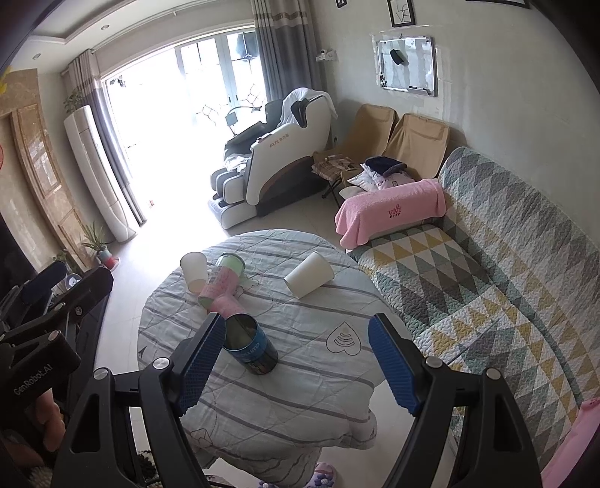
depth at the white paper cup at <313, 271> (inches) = 18.2
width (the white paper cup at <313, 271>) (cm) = 6.0
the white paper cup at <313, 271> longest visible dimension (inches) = 3.7
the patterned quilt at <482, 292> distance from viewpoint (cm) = 76.9
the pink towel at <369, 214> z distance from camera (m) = 0.979
